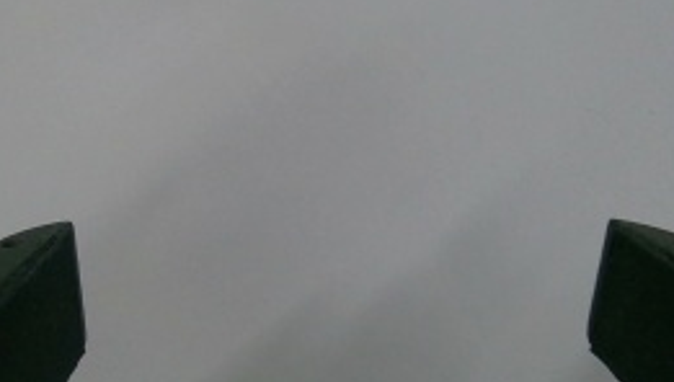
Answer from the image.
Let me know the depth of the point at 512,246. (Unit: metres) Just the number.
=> 0.143
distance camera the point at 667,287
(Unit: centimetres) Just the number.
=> 8.3
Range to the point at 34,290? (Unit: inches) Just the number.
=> 3.0
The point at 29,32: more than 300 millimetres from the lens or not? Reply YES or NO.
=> NO
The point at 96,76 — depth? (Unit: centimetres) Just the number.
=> 18.9
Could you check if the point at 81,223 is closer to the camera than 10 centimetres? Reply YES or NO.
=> NO
